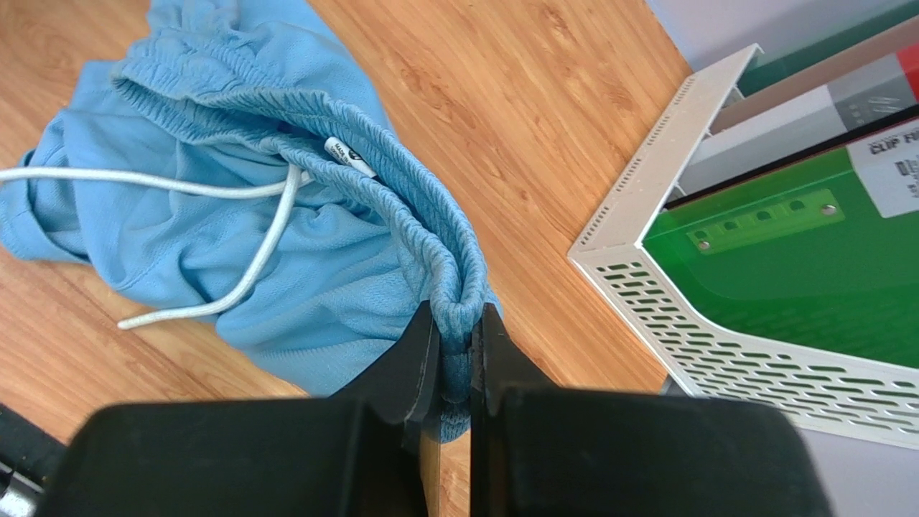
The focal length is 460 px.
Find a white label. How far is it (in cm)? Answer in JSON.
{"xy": [885, 153], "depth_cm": 28.3}
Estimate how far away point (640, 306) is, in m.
0.45
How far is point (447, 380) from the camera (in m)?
0.12
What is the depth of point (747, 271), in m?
0.38
